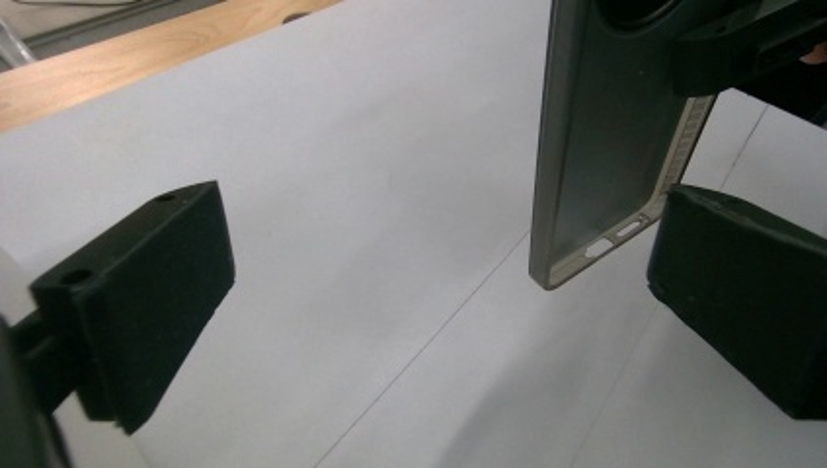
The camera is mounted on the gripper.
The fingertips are 14.0 cm off the tabletop.
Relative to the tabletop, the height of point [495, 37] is 0.0 cm.
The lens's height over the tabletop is 22.3 cm.
